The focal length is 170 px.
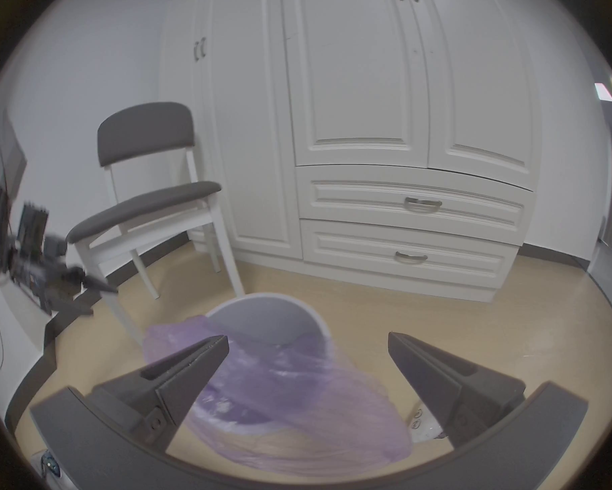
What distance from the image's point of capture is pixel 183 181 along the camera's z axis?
30.35 inches

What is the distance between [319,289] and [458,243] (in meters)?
0.516

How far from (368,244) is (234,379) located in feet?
1.755

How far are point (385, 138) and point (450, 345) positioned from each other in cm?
62.4

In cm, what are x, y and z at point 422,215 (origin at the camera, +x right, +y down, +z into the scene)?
(34.6, -8.8, 45.6)

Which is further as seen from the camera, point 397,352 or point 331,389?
point 331,389

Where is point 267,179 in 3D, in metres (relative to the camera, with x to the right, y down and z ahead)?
(-0.138, -0.239, 0.604)

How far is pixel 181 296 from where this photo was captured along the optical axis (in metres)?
0.645

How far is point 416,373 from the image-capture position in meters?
0.060

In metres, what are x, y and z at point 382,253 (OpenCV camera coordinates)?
(0.263, 0.027, 0.567)

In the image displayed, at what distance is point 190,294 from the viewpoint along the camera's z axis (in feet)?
2.149

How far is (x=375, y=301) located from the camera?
584 millimetres

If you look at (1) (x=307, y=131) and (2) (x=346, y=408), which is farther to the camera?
(1) (x=307, y=131)

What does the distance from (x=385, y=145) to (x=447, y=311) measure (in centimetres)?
58.8

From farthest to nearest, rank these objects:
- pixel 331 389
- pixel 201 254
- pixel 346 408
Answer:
1. pixel 201 254
2. pixel 331 389
3. pixel 346 408

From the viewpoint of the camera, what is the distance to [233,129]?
0.556m

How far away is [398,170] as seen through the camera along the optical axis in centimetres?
43.2

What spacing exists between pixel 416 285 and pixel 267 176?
0.675 meters

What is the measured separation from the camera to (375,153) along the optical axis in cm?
44.0

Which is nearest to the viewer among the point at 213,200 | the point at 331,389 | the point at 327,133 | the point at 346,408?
the point at 346,408

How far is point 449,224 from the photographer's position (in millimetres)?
430

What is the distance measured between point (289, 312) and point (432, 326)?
481 mm

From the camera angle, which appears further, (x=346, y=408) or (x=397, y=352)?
(x=346, y=408)
